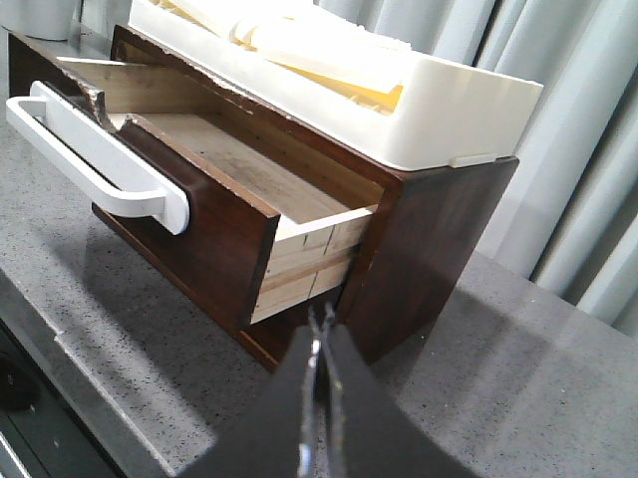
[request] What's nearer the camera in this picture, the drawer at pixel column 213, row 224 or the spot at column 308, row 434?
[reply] The spot at column 308, row 434 sits closer.
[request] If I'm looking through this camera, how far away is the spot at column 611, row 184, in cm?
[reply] Estimated at 70.2 centimetres.
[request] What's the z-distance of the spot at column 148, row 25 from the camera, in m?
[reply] Somewhere near 0.457 metres.
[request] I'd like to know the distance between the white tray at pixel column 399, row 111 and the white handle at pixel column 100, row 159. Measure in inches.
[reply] It's about 7.9 inches.
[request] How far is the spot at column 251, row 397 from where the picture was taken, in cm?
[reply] That's 39.9 centimetres.
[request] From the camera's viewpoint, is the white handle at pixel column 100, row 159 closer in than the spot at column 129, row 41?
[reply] Yes.
